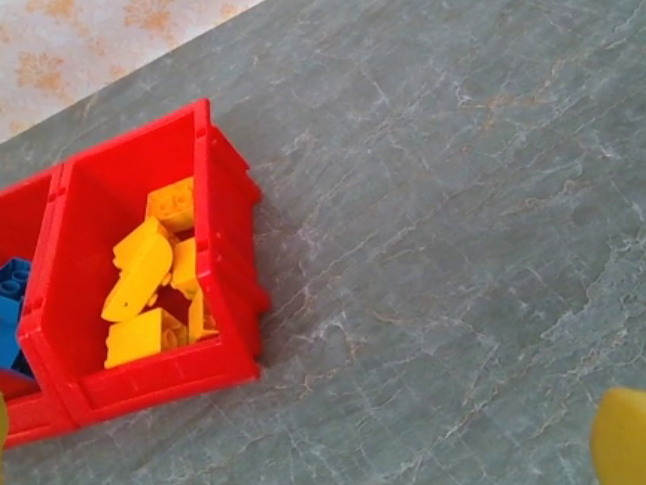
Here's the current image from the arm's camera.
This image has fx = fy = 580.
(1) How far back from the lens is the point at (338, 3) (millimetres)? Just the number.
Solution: 511
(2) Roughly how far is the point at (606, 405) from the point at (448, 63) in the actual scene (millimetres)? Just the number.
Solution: 363
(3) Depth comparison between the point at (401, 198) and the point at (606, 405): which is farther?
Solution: point at (401, 198)
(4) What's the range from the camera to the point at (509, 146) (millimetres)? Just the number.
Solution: 362
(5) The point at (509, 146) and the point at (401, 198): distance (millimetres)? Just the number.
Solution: 74
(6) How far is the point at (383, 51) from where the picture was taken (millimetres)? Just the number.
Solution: 454
